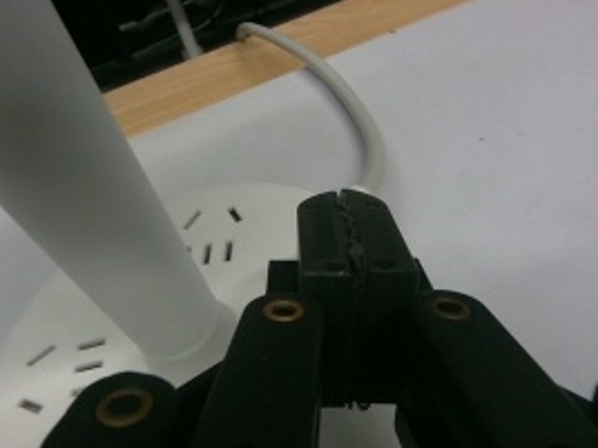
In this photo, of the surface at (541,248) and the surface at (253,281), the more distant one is the surface at (541,248).
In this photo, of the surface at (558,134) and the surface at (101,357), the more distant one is the surface at (558,134).
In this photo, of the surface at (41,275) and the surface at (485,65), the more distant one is the surface at (485,65).
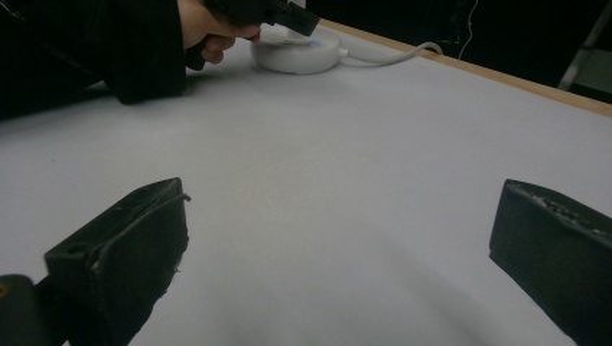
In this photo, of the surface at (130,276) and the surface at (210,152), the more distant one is the surface at (210,152).
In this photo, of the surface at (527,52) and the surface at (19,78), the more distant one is the surface at (527,52).
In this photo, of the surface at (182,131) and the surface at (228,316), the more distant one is the surface at (182,131).
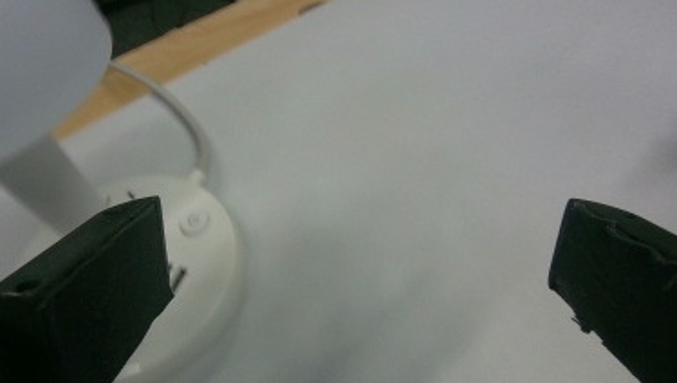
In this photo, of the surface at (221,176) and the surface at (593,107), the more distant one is the surface at (593,107).
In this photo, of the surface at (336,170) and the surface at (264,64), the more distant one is the surface at (264,64).
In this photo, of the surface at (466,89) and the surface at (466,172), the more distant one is the surface at (466,89).
